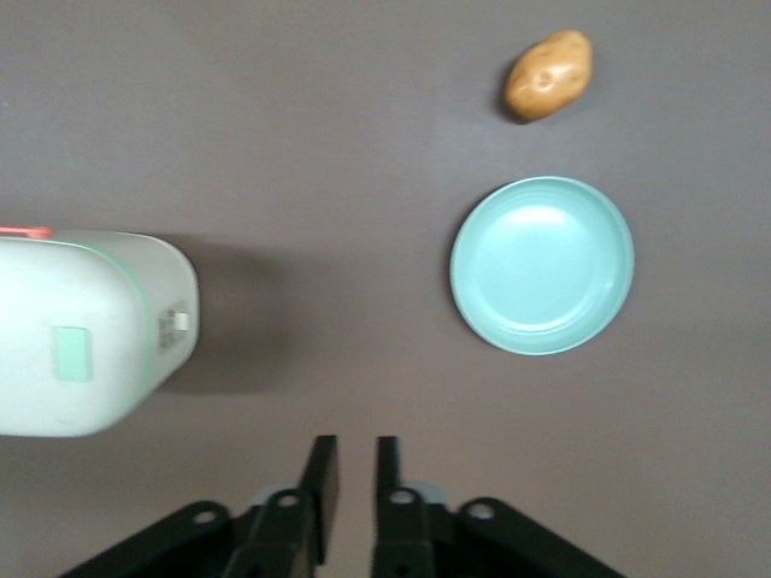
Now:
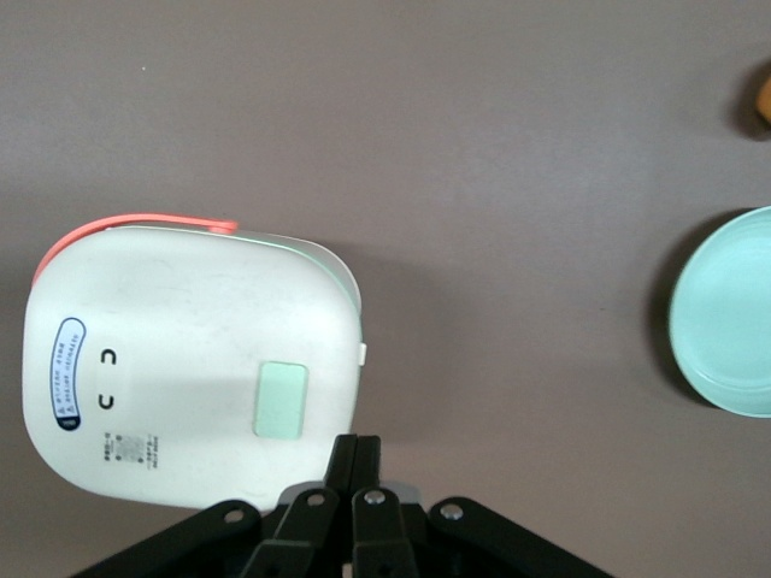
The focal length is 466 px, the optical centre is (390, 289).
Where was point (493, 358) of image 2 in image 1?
[318, 319]
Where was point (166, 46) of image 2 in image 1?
[19, 84]
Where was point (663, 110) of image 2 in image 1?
[435, 104]
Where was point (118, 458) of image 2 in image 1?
out of view
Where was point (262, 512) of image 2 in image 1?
[73, 434]
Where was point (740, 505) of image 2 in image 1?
[542, 429]
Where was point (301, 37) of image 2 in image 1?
[128, 69]
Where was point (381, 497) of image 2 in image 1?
on the gripper
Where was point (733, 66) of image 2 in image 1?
[489, 64]
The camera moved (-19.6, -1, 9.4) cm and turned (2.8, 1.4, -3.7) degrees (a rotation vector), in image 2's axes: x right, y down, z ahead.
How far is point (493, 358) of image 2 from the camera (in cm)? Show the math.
Same point in image 1: (318, 319)
Lens distortion: small
Without the rotation = (318, 319) rotated by (-2.8, -1.4, 3.7) degrees = (303, 337)
Parallax in x = 303 - 493 = -190 px
Pixels from centre = 303 - 390 = -87 px
Depth = (focal length * move right - pixels from centre * move ahead) / parallax = (466 * (-19.6) - (-87) * 9.4) / (-190) = (-9133.6 - (-817.8)) / (-190) = -8315.8 / (-190) = 43.8 cm
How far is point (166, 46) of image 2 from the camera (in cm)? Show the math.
Same point in image 1: (19, 84)
Lens distortion: small
Without the rotation = (19, 84) rotated by (-2.8, -1.4, 3.7) degrees = (22, 83)
Parallax in x = 22 - 166 = -144 px
Pixels from centre = 22 - 390 = -368 px
Depth = (focal length * move right - pixels from centre * move ahead) / parallax = (466 * (-19.6) - (-368) * 9.4) / (-144) = (-9133.6 - (-3459.2)) / (-144) = -5674.4 / (-144) = 39.4 cm
